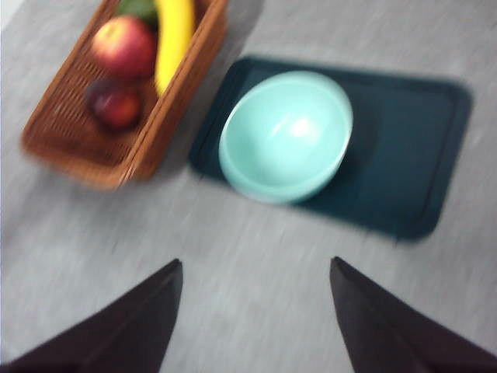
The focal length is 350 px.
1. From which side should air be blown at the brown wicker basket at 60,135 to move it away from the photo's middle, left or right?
right
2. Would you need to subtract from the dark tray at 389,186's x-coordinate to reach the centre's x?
yes
